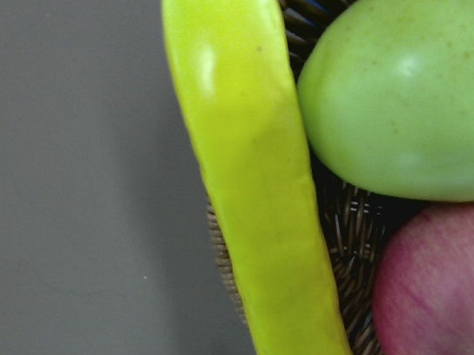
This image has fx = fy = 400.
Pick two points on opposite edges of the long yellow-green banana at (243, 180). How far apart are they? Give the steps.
True span ≈ 3.2 cm
Edge pixels: (206, 189), (309, 167)
Span in the image = √((309 - 206)² + (189 - 167)²) = 105 px
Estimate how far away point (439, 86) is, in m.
0.096
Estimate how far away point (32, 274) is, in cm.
26.2
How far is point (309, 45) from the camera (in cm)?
14.5
